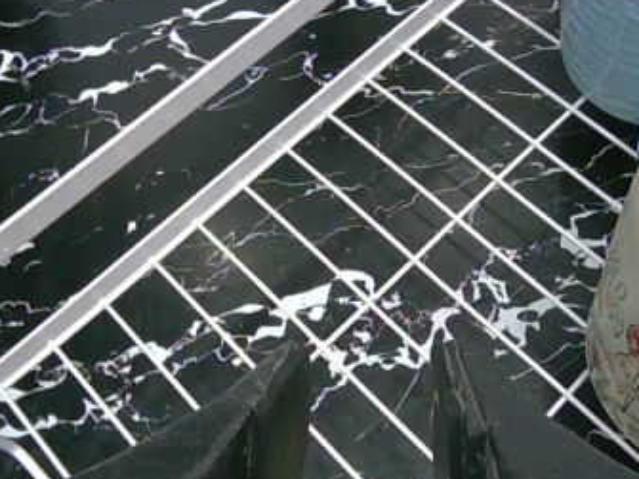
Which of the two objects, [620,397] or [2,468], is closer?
[620,397]

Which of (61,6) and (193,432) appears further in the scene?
(61,6)

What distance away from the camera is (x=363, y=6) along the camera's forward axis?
44.9 cm

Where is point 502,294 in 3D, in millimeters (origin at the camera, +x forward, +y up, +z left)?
(346, -26, -86)

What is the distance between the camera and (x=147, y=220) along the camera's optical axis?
15.90 inches

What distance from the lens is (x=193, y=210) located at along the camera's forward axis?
33.8cm

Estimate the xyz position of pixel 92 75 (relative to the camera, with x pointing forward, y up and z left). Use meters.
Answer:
(0.461, 0.095, 0.131)

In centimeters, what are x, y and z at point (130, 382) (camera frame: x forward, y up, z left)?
(36.2, -6.7, 8.8)

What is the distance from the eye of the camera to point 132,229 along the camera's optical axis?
1.322ft

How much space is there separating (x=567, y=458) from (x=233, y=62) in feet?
0.816

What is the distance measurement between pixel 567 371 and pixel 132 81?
294mm

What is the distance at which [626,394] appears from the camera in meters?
0.237

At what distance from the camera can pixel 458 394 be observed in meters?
0.112

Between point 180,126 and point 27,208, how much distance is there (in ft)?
0.528

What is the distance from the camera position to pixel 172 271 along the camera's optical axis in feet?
1.267

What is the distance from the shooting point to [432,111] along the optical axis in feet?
1.325

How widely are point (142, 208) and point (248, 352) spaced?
104mm

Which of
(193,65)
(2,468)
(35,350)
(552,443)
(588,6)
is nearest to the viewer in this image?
(552,443)

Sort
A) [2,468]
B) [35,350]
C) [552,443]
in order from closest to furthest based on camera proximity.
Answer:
[552,443], [35,350], [2,468]

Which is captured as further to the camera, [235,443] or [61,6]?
[61,6]

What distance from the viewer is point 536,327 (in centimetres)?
33.5

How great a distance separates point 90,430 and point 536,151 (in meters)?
0.255

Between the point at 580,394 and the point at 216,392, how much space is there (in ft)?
0.540
